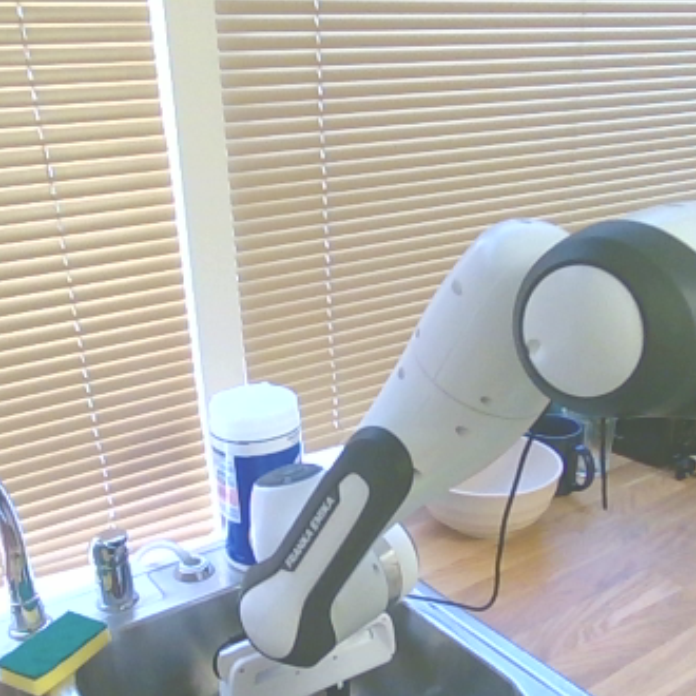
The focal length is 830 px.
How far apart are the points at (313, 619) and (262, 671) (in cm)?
20.7
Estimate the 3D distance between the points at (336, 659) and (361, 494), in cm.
33.7
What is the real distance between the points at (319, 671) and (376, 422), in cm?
37.6
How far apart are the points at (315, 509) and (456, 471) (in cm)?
11.3
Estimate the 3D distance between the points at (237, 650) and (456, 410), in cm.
39.4
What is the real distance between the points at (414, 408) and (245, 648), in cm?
37.2
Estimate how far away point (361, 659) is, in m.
0.908
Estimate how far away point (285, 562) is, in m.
0.676
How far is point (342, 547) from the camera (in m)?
0.634
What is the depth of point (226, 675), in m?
0.843
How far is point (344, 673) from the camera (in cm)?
90.2
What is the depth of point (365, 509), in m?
0.613
